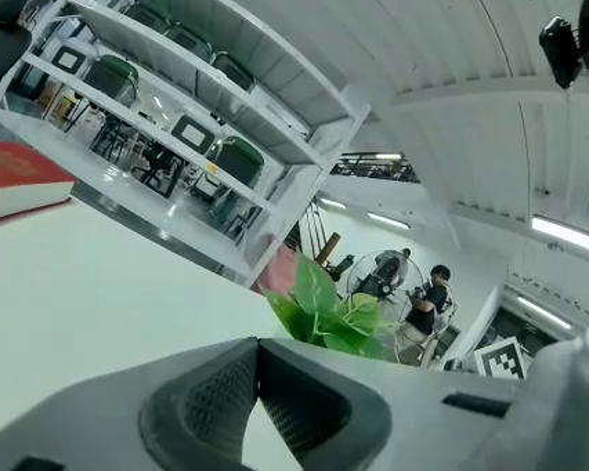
When the surface at (104, 131) and the surface at (80, 152) are compared by camera distance, the farther is the surface at (104, 131).
Seen from the camera, the surface at (387, 76) lies at a depth of 1.832 meters.
Comparing the surface at (326, 343) and the surface at (425, 148), the smaller distance from the camera belongs to the surface at (326, 343).
From the lens, the surface at (255, 162) is about 1.195 meters away.
